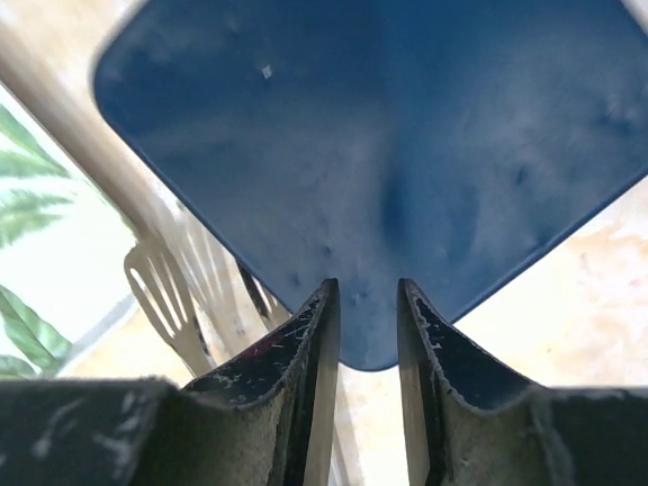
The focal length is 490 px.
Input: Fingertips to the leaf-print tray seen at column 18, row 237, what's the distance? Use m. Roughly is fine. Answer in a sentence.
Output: It's 0.25 meters.
